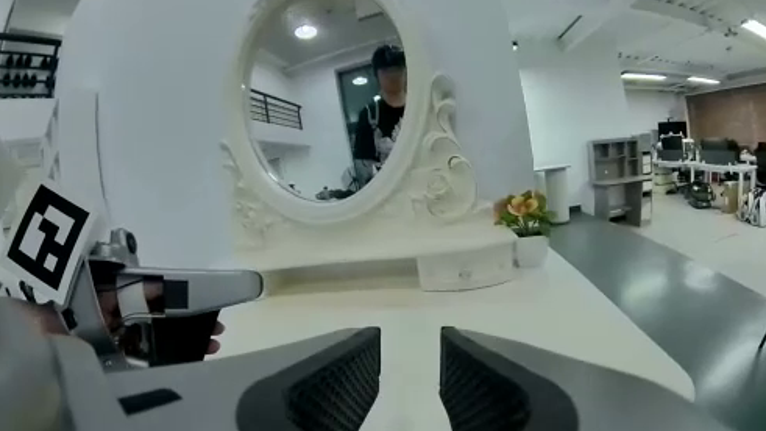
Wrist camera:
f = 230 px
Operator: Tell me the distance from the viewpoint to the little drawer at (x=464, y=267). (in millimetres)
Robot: That's 390 millimetres.
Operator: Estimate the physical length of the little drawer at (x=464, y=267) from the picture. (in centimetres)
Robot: That's around 17.2 centimetres.
